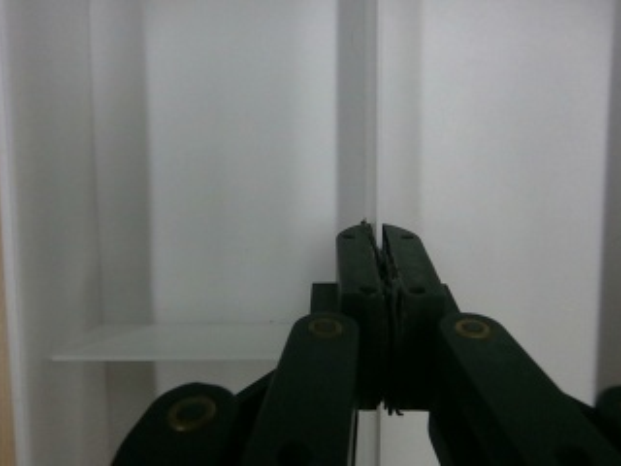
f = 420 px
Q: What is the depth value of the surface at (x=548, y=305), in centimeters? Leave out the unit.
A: 19.0
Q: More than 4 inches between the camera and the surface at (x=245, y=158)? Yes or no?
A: yes
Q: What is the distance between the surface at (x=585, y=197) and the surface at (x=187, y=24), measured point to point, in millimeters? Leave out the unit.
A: 198
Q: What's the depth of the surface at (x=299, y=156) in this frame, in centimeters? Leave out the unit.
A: 19.3
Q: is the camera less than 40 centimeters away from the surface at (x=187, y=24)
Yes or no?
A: yes
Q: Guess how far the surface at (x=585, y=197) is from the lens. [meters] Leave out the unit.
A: 0.186
